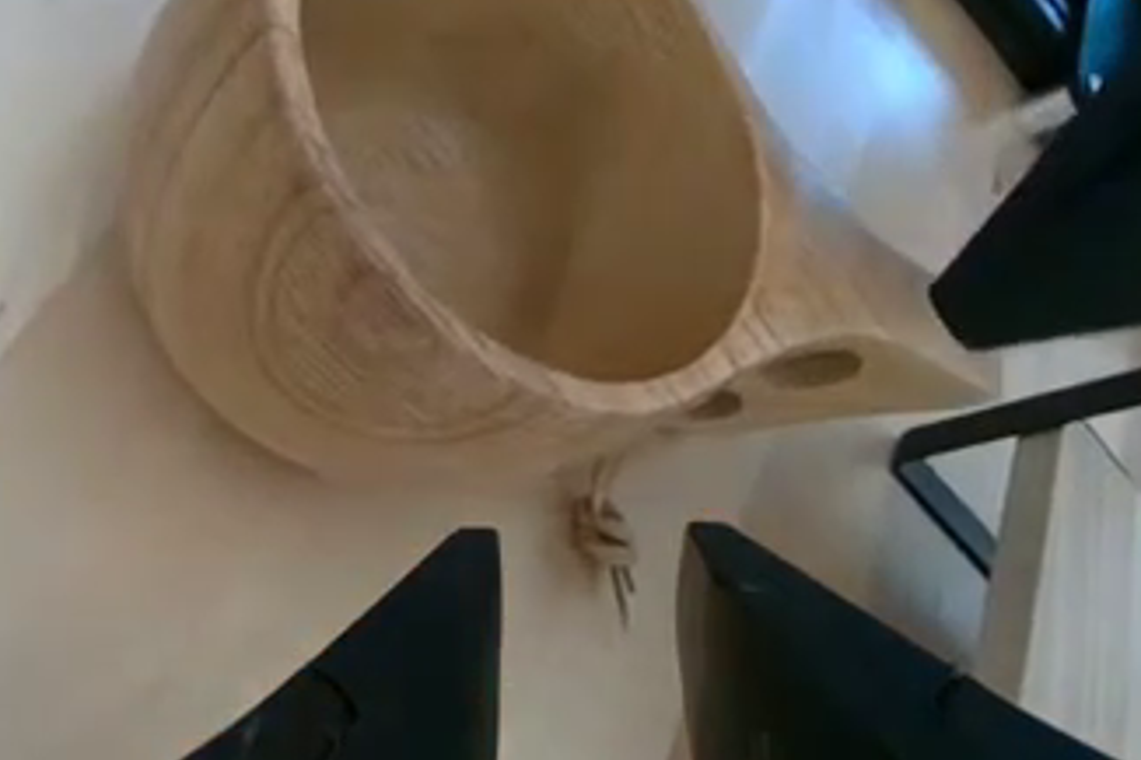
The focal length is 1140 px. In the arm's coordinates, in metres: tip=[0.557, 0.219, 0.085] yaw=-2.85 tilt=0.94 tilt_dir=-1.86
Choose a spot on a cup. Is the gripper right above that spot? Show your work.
Cup: at (460, 141)
Going straight down, the gripper lands at: (216, 660)
Gap right in the image ≈ 0.032 m
Gap up in the image ≈ 0.094 m
Image right, in the arm's axes = (cos(yaw), sin(yaw)) = (cos(-2.85), sin(-2.85)) = (-0.958, -0.287)
Image up, in the arm's axes = (-sin(yaw), cos(yaw)) = (0.287, -0.958)
Move = gap right × image right + gap up × image up = 0.032 × (-0.958, -0.287) + 0.094 × (0.287, -0.958) = (-0.004, -0.099) m
Target = tip + move = (0.557, 0.219) + (-0.004, -0.099) = (0.553, 0.120) m
Distance to move = √((-0.004)² + (-0.099)²) = 0.099 m
Lined up (within 0.02 m)? 0.099 ≥ 0.02, so no
